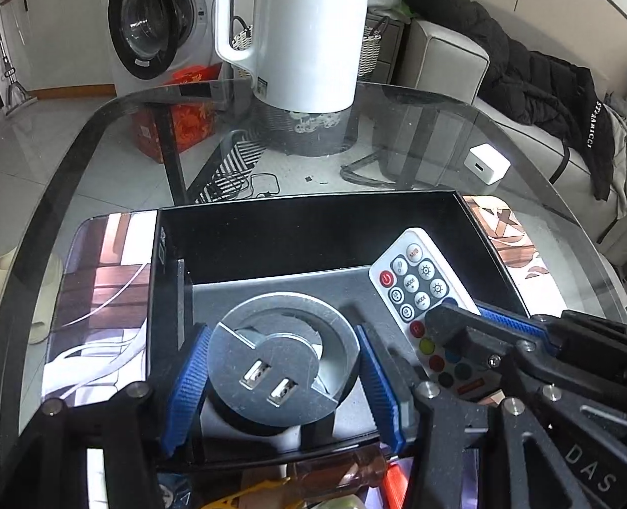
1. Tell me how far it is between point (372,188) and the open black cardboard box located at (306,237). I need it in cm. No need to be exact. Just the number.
13
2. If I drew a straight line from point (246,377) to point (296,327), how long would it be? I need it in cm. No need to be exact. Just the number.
3
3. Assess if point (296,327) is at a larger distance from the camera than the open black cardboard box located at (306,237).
no
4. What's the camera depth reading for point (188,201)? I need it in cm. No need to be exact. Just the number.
24
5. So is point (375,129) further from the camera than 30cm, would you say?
yes
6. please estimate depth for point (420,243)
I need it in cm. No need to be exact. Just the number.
14
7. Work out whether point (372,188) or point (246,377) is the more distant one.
point (372,188)
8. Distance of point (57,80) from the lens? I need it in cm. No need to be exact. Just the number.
113
